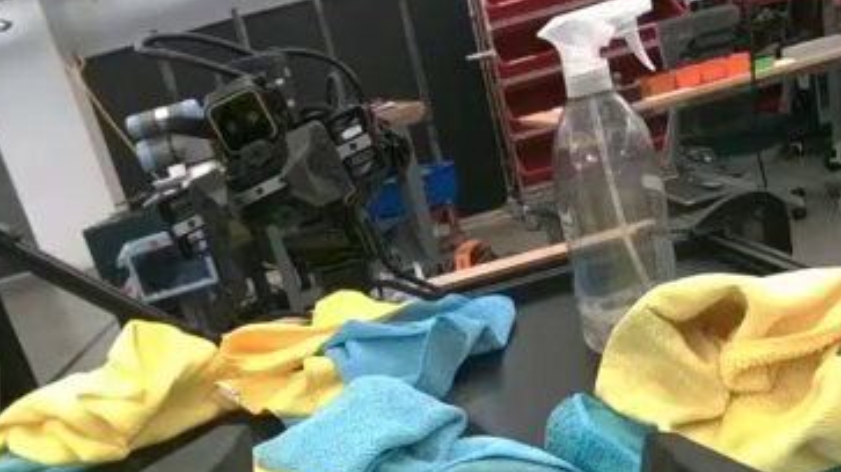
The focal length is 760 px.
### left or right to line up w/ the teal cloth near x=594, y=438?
Going by the photo, right.

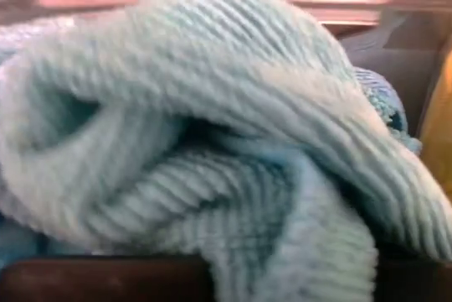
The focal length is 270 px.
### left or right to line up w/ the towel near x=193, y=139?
Going by the photo, left.

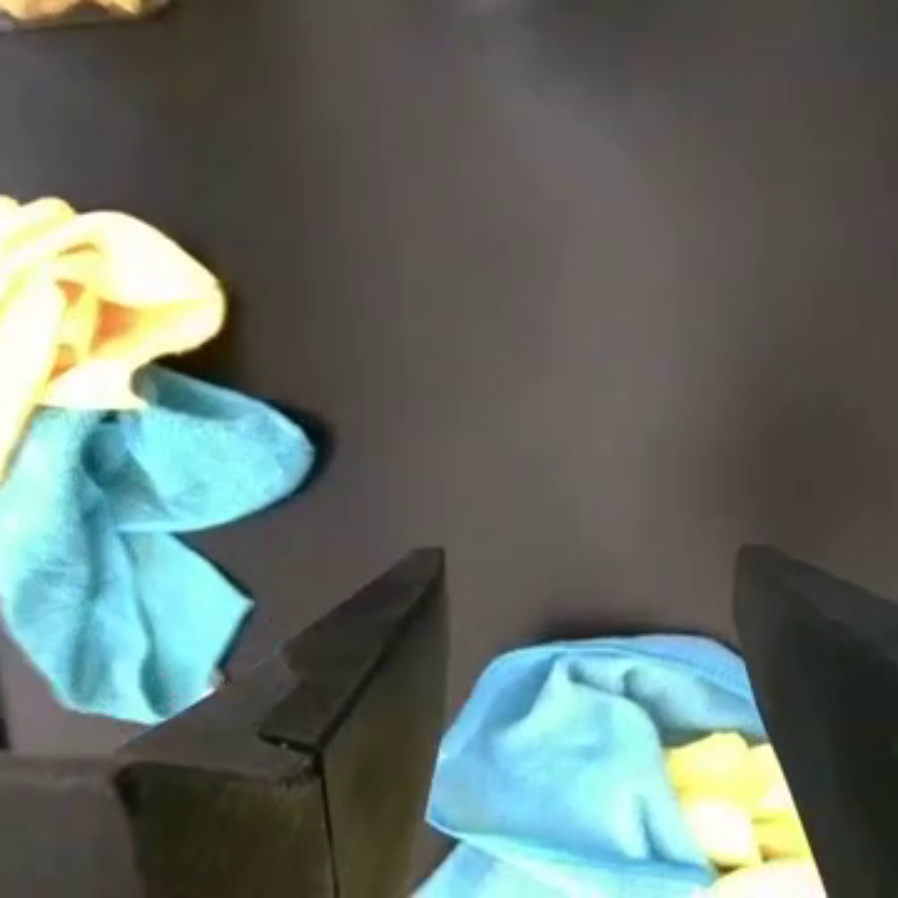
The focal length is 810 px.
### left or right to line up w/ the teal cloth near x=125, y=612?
Going by the photo, left.

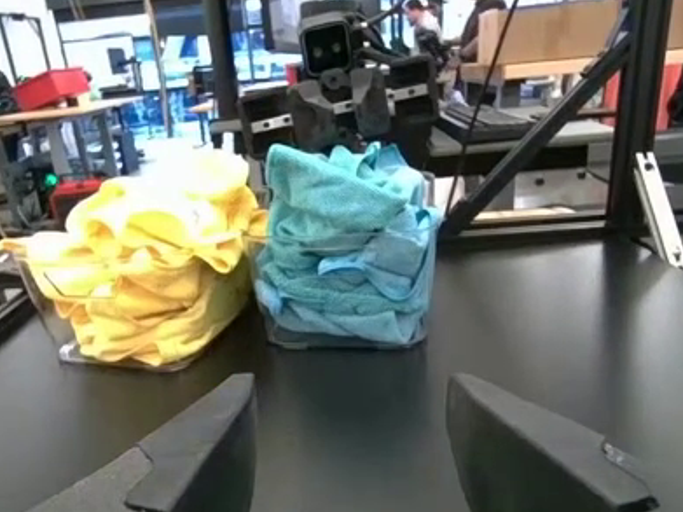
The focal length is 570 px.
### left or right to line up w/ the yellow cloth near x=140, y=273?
Going by the photo, left.

